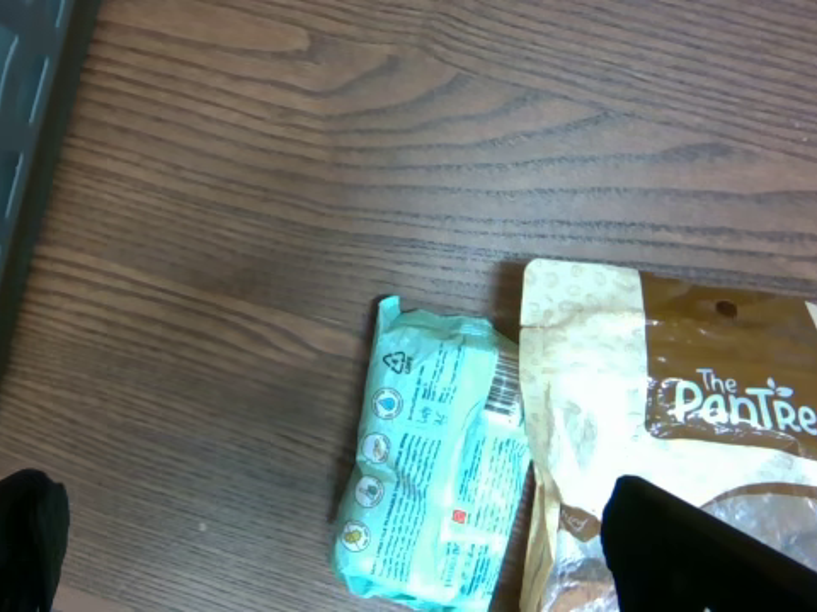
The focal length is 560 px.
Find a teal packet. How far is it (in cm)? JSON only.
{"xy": [436, 459], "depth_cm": 22.6}
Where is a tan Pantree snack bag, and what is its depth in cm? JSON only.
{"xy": [708, 417], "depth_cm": 19.0}
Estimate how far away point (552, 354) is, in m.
0.205
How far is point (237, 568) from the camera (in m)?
0.264
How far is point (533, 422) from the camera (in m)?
0.218
